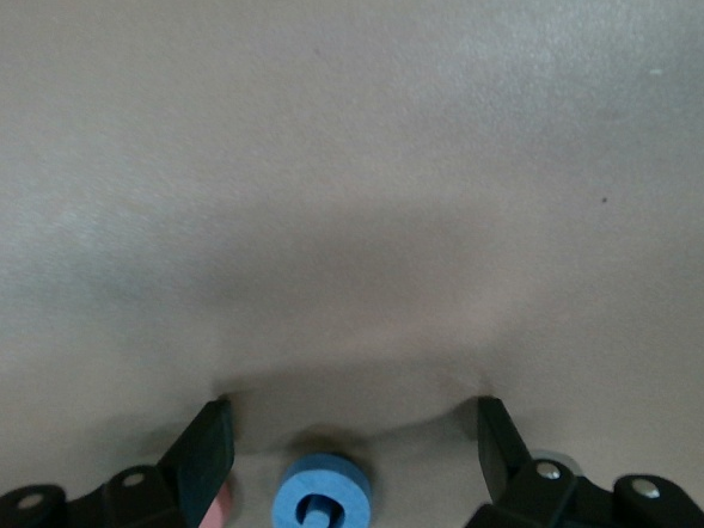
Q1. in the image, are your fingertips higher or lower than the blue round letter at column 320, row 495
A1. higher

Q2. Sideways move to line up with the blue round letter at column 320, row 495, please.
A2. left 0.010 m

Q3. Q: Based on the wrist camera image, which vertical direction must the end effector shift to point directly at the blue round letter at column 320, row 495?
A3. down

